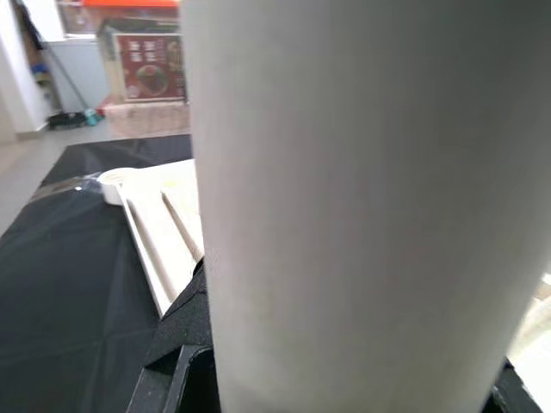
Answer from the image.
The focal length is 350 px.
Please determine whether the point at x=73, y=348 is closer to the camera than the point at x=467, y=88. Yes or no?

no

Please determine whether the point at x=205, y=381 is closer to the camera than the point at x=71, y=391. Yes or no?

yes

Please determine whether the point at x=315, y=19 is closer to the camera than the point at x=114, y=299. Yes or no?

yes

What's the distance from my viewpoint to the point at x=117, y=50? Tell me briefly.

Approximately 1032 millimeters.

